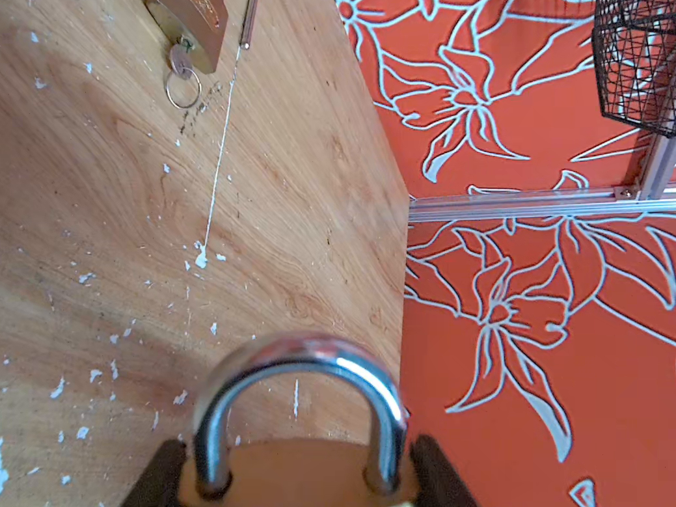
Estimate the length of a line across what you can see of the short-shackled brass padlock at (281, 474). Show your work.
Actual size ≈ 4.3 cm
Opposite edges: (181, 474), (415, 474)
Size in pixels = 415 - 181 = 234 px
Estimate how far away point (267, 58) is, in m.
0.37
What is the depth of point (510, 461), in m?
0.67
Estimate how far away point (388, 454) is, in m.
0.08
